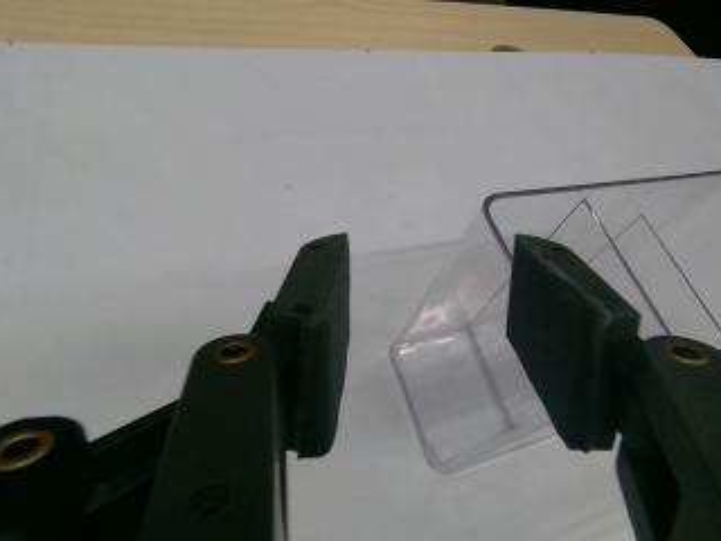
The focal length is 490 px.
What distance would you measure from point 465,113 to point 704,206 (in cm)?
16.9

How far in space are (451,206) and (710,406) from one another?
0.722ft

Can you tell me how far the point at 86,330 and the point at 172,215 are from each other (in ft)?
0.21

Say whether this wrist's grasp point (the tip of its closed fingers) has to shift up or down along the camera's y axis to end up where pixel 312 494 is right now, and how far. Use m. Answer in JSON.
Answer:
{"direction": "down", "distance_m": 0.076}

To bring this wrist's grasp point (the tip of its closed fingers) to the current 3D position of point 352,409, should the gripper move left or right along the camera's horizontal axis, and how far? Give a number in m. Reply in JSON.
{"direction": "left", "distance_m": 0.022}

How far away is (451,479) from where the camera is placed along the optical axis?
0.19m

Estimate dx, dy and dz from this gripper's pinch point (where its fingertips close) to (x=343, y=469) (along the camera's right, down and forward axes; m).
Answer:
(-0.025, 0.070, 0.076)

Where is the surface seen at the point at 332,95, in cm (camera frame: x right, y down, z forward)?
(-1.7, -10.6, 29.7)

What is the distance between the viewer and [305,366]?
80 millimetres

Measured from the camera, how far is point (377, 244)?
0.809ft

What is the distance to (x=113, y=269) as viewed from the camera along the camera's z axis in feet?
0.69

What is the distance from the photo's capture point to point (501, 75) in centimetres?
34.7

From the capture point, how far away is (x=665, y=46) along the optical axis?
1.569ft

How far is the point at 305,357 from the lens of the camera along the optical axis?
0.262 feet

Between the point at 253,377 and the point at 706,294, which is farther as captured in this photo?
the point at 706,294

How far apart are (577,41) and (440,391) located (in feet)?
1.28

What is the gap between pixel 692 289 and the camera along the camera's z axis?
0.622 feet

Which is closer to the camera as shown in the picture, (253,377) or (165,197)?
(253,377)

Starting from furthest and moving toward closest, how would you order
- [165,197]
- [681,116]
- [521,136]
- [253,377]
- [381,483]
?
1. [681,116]
2. [521,136]
3. [165,197]
4. [381,483]
5. [253,377]

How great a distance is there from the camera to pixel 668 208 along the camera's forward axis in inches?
6.87

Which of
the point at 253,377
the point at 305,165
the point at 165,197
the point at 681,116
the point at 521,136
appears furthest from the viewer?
the point at 681,116

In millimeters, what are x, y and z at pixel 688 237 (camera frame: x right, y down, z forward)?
(135, -14, 192)

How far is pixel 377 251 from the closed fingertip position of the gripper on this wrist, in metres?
0.13

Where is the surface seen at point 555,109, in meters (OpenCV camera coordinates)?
(0.141, -0.116, 0.342)

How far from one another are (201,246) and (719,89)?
0.47 metres
